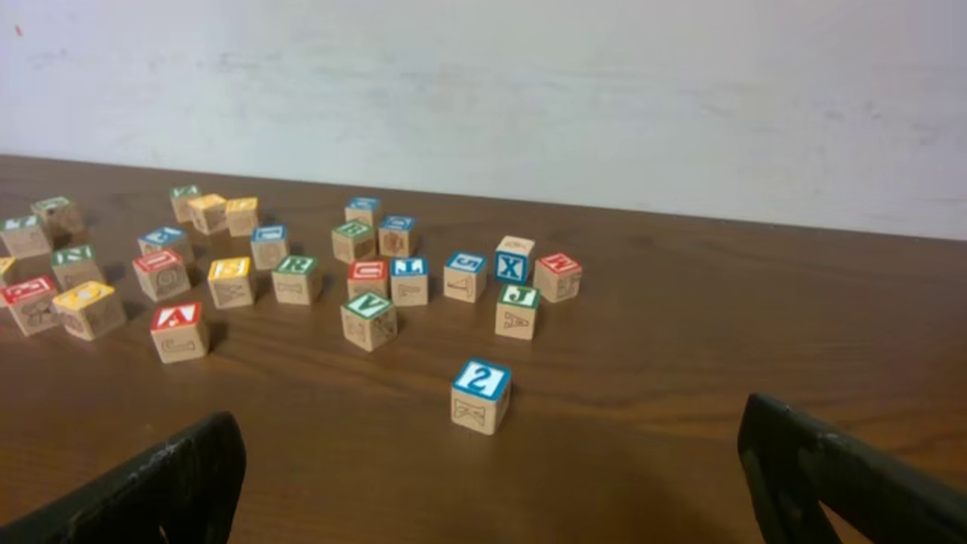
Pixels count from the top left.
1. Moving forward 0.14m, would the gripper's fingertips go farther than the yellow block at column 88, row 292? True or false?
false
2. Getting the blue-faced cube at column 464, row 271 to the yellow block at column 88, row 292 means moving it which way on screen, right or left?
left
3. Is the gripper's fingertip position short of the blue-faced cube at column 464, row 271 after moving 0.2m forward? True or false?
true
